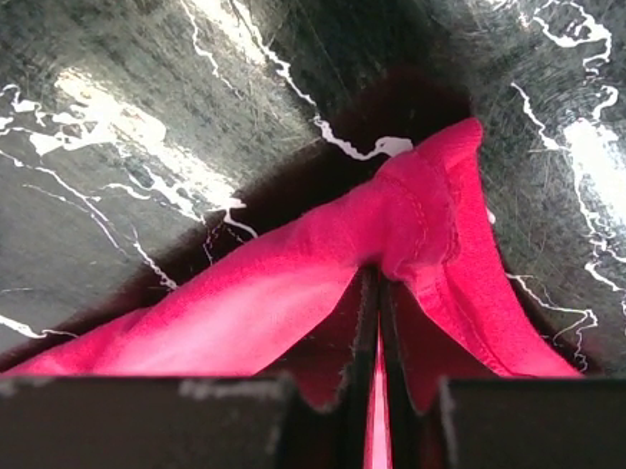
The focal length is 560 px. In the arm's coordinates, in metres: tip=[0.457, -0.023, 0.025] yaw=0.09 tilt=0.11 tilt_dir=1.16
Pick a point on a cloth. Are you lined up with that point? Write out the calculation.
Cloth: pixel (414, 221)
Where the gripper would land: (374, 234)
Error right in the picture ≈ 0.009 m
Error up in the picture ≈ 0.022 m
Picture right, in the arm's axes = (cos(yaw), sin(yaw)) = (cos(0.09), sin(0.09)) = (0.996, 0.090)
Picture up, in the arm's axes = (-sin(yaw), cos(yaw)) = (-0.090, 0.996)
Move = error right × picture right + error up × picture up = 0.009 × (0.996, 0.090) + 0.022 × (-0.090, 0.996) = (0.007, 0.023) m
Goal = tip + move = (0.457, -0.023) + (0.007, 0.023) = (0.464, 0.000) m
Length of the move = √(0.007² + 0.023²) = 0.024 m
Lined up (within 0.02 m)? 0.024 ≥ 0.02, so no
